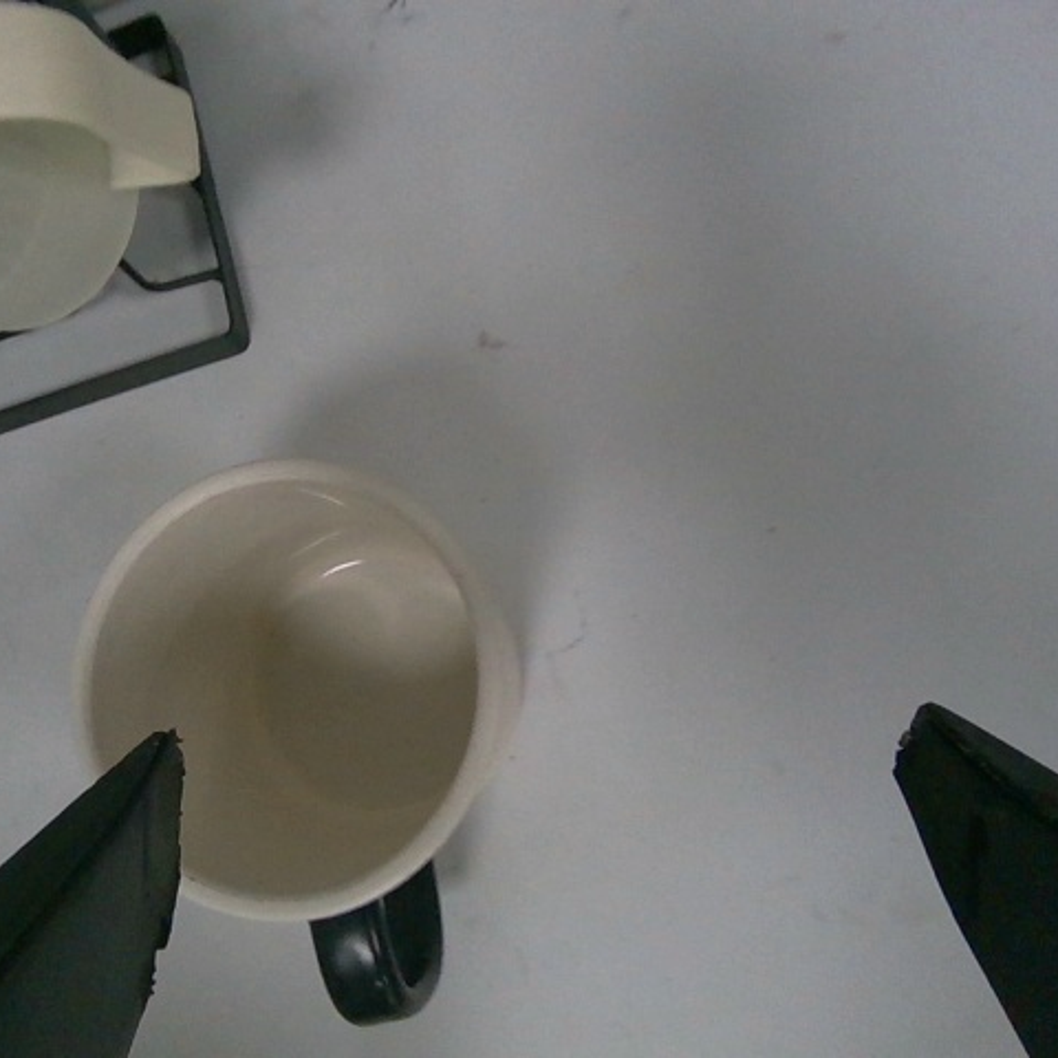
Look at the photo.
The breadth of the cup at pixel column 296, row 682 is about 92 mm.
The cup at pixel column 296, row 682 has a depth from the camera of 266 mm.
